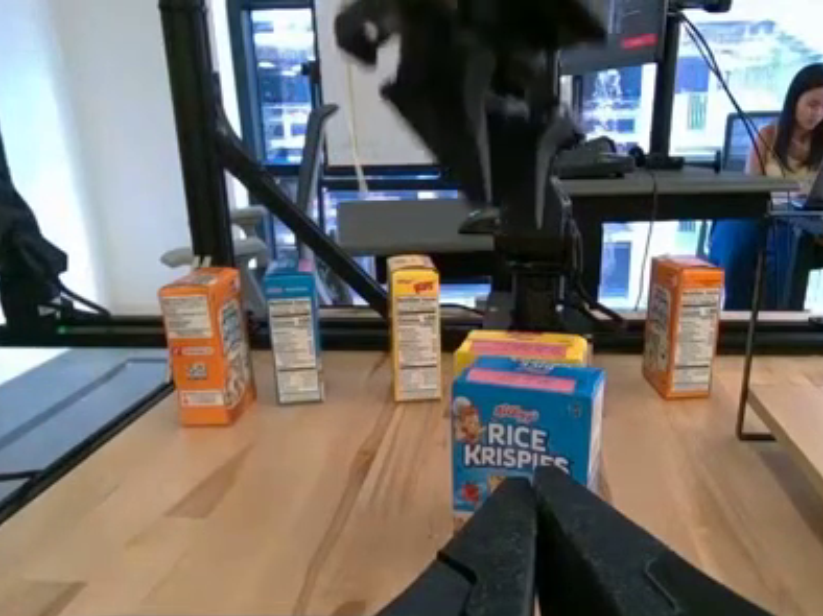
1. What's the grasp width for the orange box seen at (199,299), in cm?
7.1 cm
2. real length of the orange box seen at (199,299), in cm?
13.3 cm
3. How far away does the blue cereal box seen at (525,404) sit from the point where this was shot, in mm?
339 mm
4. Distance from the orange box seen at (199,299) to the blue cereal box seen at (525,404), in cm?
33.0 cm
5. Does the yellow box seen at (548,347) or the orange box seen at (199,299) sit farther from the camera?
The orange box
